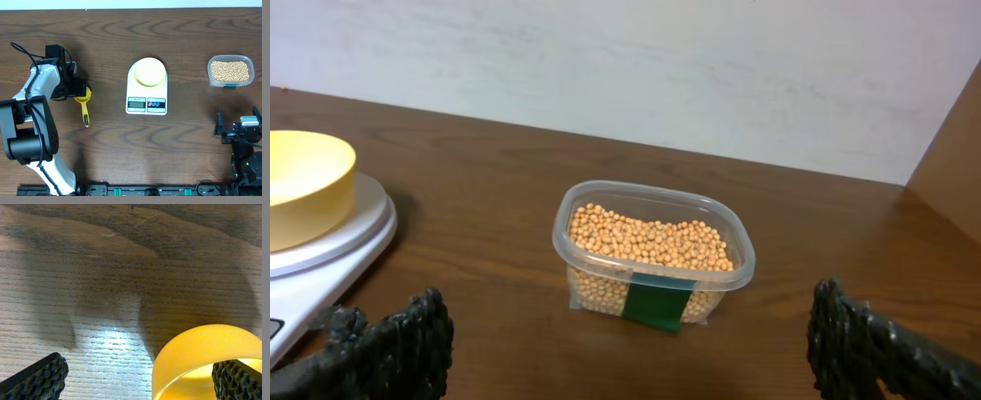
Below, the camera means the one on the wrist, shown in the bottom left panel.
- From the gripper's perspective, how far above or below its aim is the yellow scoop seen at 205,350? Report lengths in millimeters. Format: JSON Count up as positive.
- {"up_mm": 21}
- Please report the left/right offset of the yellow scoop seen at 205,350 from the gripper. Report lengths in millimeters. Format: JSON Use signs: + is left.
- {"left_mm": -28}
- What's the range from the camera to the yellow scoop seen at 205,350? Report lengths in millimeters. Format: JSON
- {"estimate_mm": 74}
